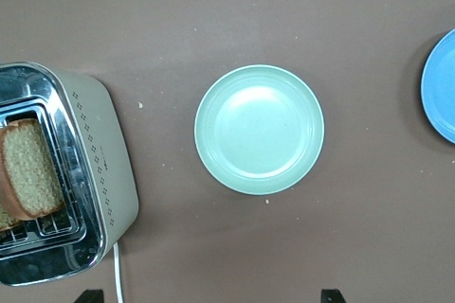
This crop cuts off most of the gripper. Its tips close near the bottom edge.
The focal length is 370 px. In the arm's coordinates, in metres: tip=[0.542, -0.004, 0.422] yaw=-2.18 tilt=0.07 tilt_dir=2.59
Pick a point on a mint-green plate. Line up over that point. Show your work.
Mint-green plate: pixel (260, 123)
Where the gripper would land: (229, 156)
Error right in the image ≈ 0.049 m
Error up in the image ≈ 0.051 m
Image right, in the arm's axes = (cos(yaw), sin(yaw)) = (cos(-2.18), sin(-2.18)) = (-0.572, -0.820)
Image up, in the arm's axes = (-sin(yaw), cos(yaw)) = (0.820, -0.572)
Move = error right × image right + error up × image up = 0.049 × (-0.572, -0.820) + 0.051 × (0.820, -0.572) = (0.014, -0.069) m
Target = tip + move = (0.542, -0.004) + (0.014, -0.069) = (0.556, -0.073) m
Length of the move = √(0.014² + (-0.069)²) = 0.070 m
Lined up before moving (within 0.02 m)? 0.070 ≥ 0.02, so no
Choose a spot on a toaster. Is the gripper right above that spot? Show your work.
Toaster: pixel (60, 244)
Where the gripper would land: (229, 156)
Error right in the image ≈ -0.192 m
Error up in the image ≈ -0.072 m
Image right, in the arm's axes = (cos(yaw), sin(yaw)) = (cos(-2.18), sin(-2.18)) = (-0.572, -0.820)
Image up, in the arm's axes = (-sin(yaw), cos(yaw)) = (0.820, -0.572)
Move = error right × image right + error up × image up = -0.192 × (-0.572, -0.820) + (-0.072) × (0.820, -0.572) = (0.051, 0.199) m
Target = tip + move = (0.542, -0.004) + (0.051, 0.199) = (0.593, 0.195) m
Length of the move = √(0.051² + 0.199²) = 0.205 m
Lined up (within 0.02 m)? 0.205 ≥ 0.02, so no
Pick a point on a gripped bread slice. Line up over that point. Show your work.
Gripped bread slice: pixel (24, 180)
Where the gripper would land: (229, 156)
Error right in the image ≈ -0.210 m
Error up in the image ≈ 0.009 m (as if seen from straight overhead; perspective puts the point's pixel below the landing spot)
Image right, in the arm's axes = (cos(yaw), sin(yaw)) = (cos(-2.18), sin(-2.18)) = (-0.572, -0.820)
Image up, in the arm's axes = (-sin(yaw), cos(yaw)) = (0.820, -0.572)
Move = error right × image right + error up × image up = -0.210 × (-0.572, -0.820) + 0.009 × (0.820, -0.572) = (0.128, 0.167) m
Target = tip + move = (0.542, -0.004) + (0.128, 0.167) = (0.670, 0.163) m
Length of the move = √(0.128² + 0.167²) = 0.210 m
Lined up before moving (within 0.02 m)? 0.210 ≥ 0.02, so no
